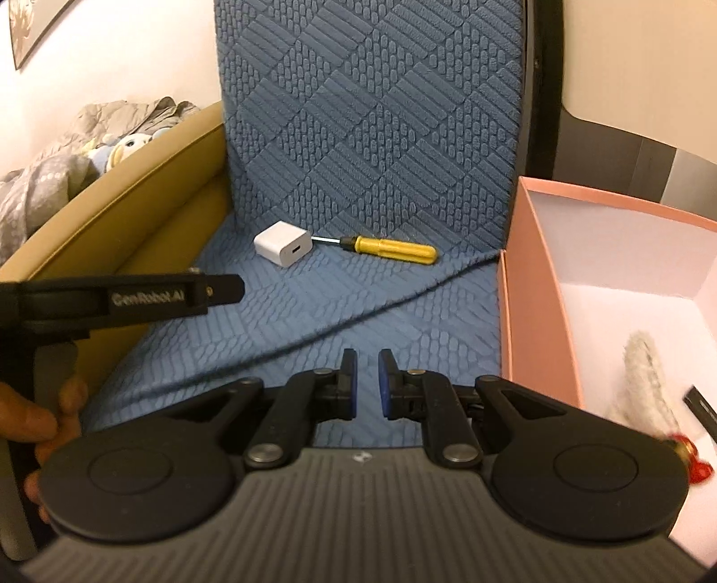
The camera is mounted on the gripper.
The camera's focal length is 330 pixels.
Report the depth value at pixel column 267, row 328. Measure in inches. 13.2
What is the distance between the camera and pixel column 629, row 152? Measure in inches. 8.6
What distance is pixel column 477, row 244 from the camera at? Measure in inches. 12.9
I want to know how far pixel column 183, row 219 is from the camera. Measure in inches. 15.2
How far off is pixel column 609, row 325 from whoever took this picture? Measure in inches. 11.0
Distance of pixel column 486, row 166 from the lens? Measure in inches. 11.0
